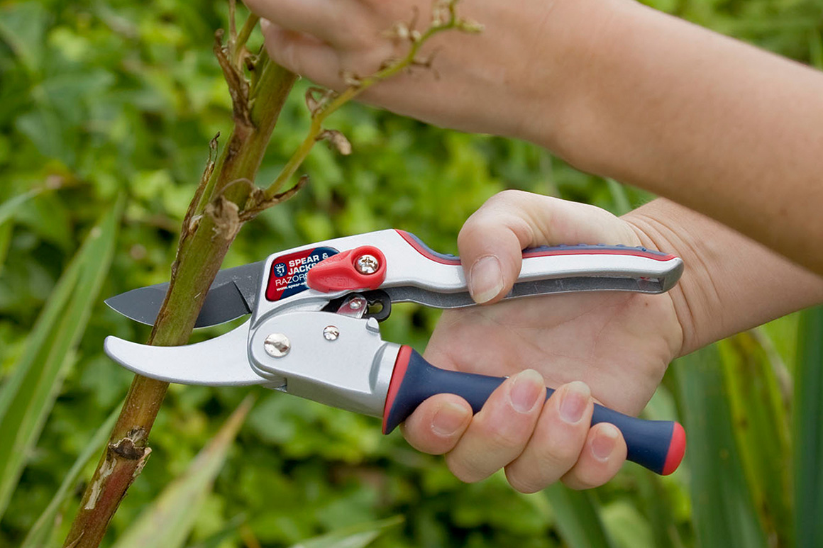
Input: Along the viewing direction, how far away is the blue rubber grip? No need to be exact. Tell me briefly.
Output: That's 46 cm.
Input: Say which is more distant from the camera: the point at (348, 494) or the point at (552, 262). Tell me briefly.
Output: The point at (348, 494) is further.
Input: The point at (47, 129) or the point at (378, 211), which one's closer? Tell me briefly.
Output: Closer: the point at (47, 129)
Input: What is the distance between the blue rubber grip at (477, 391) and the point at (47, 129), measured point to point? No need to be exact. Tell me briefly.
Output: I get 33 cm.
